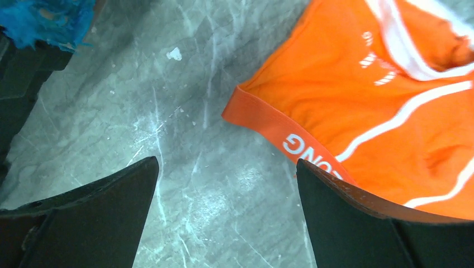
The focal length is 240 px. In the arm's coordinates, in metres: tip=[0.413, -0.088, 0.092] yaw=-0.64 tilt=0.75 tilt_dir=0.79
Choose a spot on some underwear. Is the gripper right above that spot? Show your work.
Underwear: pixel (356, 99)
Where the gripper would land: (219, 141)
Error right in the image ~ 0.125 m
Error up in the image ~ 0.041 m
Image right, in the arm's axes = (cos(yaw), sin(yaw)) = (cos(-0.64), sin(-0.64)) = (0.802, -0.597)
Image up, in the arm's axes = (-sin(yaw), cos(yaw)) = (0.597, 0.802)
Move = error right * image right + error up * image up = 0.125 * (0.802, -0.597) + 0.041 * (0.597, 0.802) = (0.125, -0.042) m
Goal = tip + move = (0.413, -0.088) + (0.125, -0.042) = (0.538, -0.130) m
Length of the move = sqrt(0.125**2 + (-0.042)**2) = 0.132 m
Lined up (within 0.02 m)? 0.132 >= 0.02, so no
